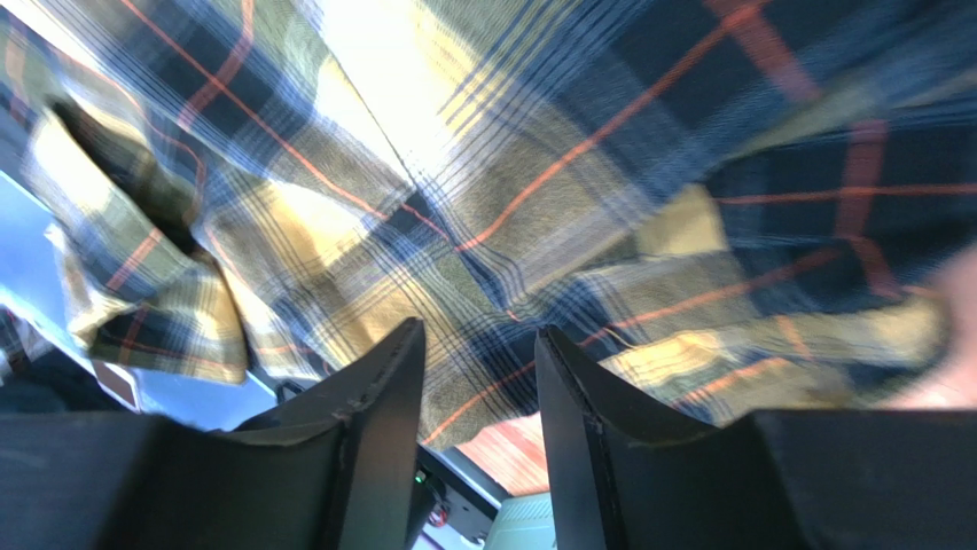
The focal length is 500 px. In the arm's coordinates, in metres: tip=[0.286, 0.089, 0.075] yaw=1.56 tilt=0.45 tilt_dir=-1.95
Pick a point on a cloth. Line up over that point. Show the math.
Cloth: at (656, 174)
Going straight down, the gripper lands at: (531, 245)
Offset right in the image ≈ 0.036 m
Offset up in the image ≈ 0.037 m
Image right, in the arm's axes = (cos(yaw), sin(yaw)) = (cos(1.56), sin(1.56)) = (0.011, 1.000)
Image up, in the arm's axes = (-sin(yaw), cos(yaw)) = (-1.000, 0.011)
Move = offset right × image right + offset up × image up = 0.036 × (0.011, 1.000) + 0.037 × (-1.000, 0.011) = (-0.037, 0.036) m
New position = tip + move = (0.286, 0.089) + (-0.037, 0.036) = (0.249, 0.125) m
Distance to move = √((-0.037)² + 0.036²) = 0.052 m
Lined up before the move (within 0.02 m)? 0.052 ≥ 0.02, so no
